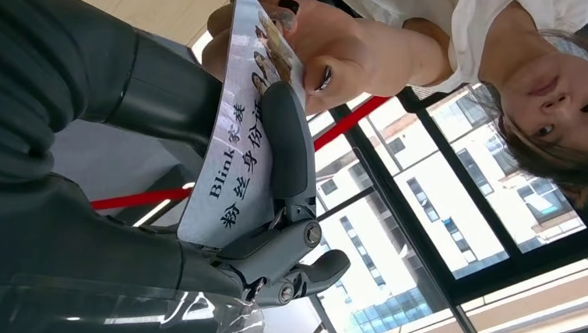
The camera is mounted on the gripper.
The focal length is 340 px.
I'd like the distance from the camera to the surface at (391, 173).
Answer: Somewhere near 140.3 inches.
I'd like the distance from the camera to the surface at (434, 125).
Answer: Somewhere near 133.7 inches.
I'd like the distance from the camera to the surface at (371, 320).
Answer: Somewhere near 144.8 inches.
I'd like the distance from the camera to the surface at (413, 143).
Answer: Somewhere near 137.6 inches.
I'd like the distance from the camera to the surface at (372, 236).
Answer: Somewhere near 144.9 inches.
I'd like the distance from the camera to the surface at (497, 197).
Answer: Somewhere near 120.9 inches.
